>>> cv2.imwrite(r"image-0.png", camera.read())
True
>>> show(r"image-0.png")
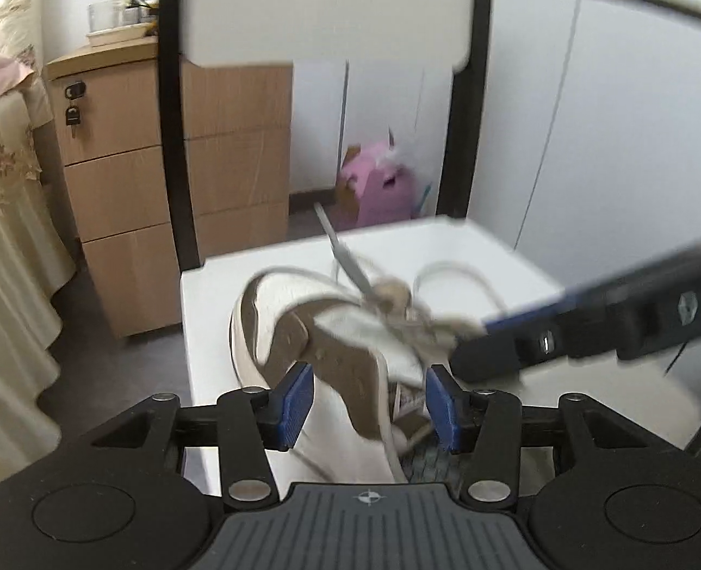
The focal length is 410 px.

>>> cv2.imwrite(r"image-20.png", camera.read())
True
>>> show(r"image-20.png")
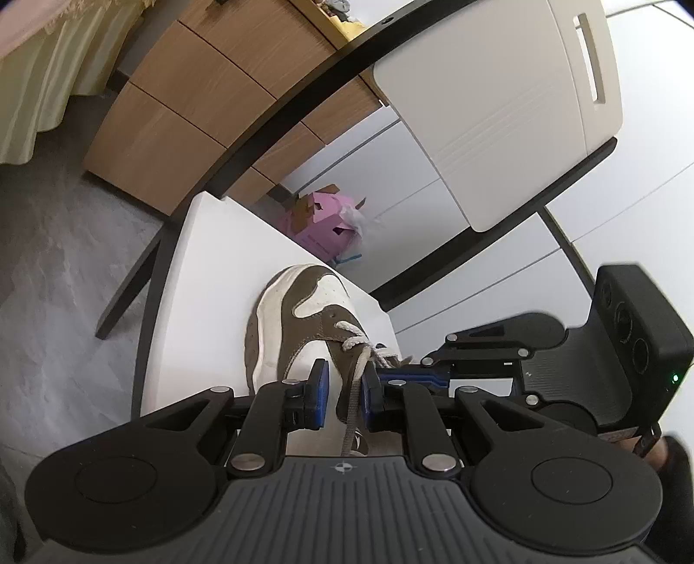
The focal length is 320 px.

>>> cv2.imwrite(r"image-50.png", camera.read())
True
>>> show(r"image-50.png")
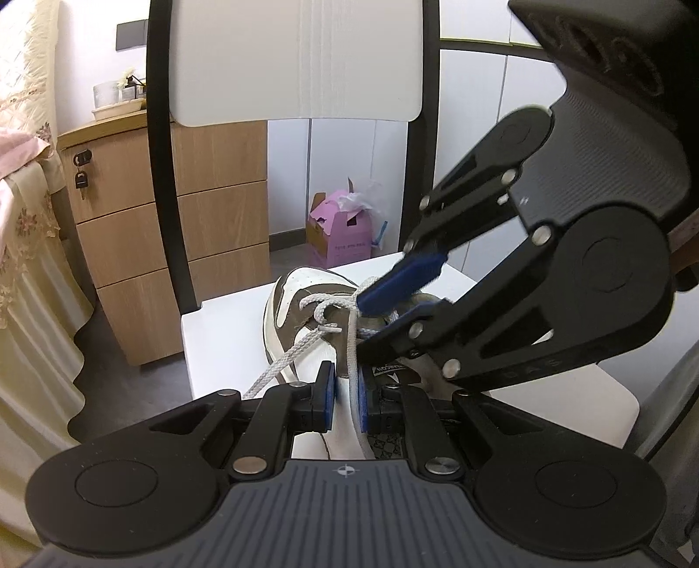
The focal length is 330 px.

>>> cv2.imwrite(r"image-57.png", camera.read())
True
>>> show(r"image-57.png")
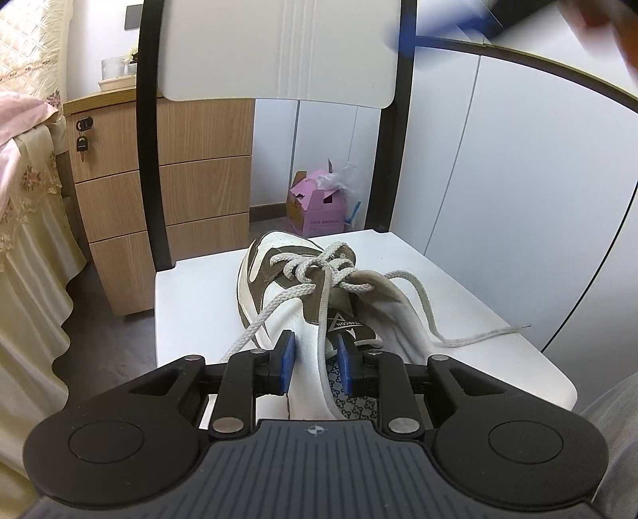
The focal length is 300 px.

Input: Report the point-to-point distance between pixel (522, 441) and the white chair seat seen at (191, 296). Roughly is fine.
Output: I'd say 0.30 m.
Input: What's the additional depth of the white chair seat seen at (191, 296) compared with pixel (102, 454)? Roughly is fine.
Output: Around 0.25 m, I think.
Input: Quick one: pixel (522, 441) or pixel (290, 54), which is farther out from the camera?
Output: Pixel (290, 54), I'd say.
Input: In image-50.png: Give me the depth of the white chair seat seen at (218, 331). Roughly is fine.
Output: I'd say 0.30 m.
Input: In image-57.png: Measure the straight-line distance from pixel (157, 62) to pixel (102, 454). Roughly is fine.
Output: Approximately 0.31 m.
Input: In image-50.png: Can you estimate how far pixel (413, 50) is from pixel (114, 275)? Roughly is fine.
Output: 0.64 m or so.
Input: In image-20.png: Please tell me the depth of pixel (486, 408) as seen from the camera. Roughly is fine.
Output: 0.08 m from the camera.
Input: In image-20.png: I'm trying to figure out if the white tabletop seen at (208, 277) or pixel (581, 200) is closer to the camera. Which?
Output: The white tabletop seen at (208, 277) is closest.
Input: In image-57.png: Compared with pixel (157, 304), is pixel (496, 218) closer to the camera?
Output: No
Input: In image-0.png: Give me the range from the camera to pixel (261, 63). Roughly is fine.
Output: Estimated at 0.32 m.
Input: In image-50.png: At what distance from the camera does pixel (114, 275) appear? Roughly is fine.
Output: About 0.53 m.
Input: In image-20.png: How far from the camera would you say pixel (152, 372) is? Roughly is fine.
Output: 0.16 m or so.
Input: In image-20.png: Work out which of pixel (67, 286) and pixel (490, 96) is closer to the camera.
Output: Pixel (490, 96).
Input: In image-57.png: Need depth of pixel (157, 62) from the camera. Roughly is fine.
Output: Approximately 0.21 m.
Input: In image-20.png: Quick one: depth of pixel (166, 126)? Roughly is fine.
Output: Its depth is about 0.50 m.
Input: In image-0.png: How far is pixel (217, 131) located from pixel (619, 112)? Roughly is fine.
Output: About 0.63 m, straight-line.
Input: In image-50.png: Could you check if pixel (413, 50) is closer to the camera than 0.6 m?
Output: Yes
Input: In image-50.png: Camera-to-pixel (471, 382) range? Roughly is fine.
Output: Its depth is about 0.10 m.
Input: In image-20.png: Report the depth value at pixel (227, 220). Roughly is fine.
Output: Around 0.29 m.
